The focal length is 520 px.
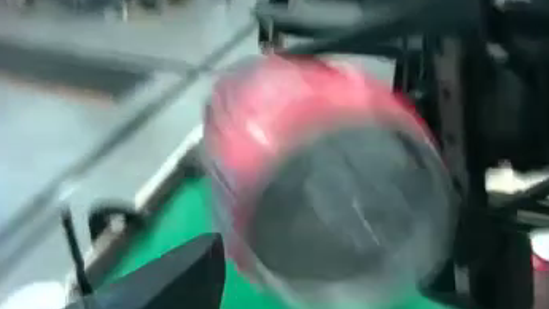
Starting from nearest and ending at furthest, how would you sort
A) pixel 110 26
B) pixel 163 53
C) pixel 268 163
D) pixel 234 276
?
pixel 268 163 < pixel 234 276 < pixel 163 53 < pixel 110 26

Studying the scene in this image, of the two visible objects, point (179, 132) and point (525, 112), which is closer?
point (525, 112)

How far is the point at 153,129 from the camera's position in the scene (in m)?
2.751

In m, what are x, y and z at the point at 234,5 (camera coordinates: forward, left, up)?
(4.500, 0.322, 1.264)

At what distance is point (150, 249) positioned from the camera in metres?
0.725

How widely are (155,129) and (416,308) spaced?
2.298 meters

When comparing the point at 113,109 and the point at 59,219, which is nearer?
the point at 59,219

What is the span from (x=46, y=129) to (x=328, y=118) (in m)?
2.834

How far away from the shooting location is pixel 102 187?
2.330 meters

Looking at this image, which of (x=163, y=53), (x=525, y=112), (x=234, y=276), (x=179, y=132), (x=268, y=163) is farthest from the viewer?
(x=163, y=53)

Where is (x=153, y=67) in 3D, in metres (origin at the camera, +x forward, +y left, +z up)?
(3.412, 0.752, 0.548)

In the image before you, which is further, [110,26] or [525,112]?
[110,26]

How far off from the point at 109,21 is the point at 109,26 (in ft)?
0.394

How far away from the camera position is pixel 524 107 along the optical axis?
0.679ft

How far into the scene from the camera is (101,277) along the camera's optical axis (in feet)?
2.222

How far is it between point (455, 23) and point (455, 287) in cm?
11.7

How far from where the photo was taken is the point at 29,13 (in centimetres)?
418.2

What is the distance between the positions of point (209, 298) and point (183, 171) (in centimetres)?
77.7

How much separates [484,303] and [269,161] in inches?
5.17

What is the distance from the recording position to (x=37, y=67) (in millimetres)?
3386

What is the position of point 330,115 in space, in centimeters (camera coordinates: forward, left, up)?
(15.7, -1.7, 1.2)

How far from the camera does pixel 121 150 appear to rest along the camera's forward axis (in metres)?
2.585

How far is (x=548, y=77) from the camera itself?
201 millimetres
